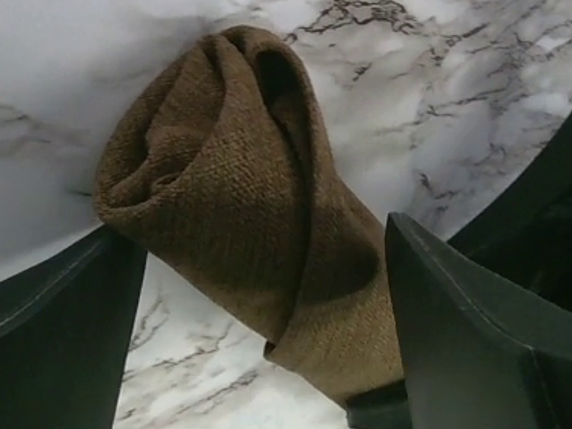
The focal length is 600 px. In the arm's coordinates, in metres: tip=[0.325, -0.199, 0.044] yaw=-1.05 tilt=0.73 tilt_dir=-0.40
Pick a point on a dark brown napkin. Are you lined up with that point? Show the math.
Dark brown napkin: at (216, 174)
Going straight down, the gripper lands at: (264, 226)
Gap right in the image ≈ -0.017 m
Gap up in the image ≈ 0.023 m
Image right, in the arm's axes = (cos(yaw), sin(yaw)) = (cos(-1.05), sin(-1.05)) = (0.498, -0.867)
Image up, in the arm's axes = (-sin(yaw), cos(yaw)) = (0.867, 0.498)
Move = gap right × image right + gap up × image up = -0.017 × (0.498, -0.867) + 0.023 × (0.867, 0.498) = (0.011, 0.026) m
Goal = tip + move = (0.325, -0.199) + (0.011, 0.026) = (0.336, -0.173) m
Length of the move = √(0.011² + 0.026²) = 0.028 m
Lined up (within 0.02 m)? 0.028 ≥ 0.02, so no
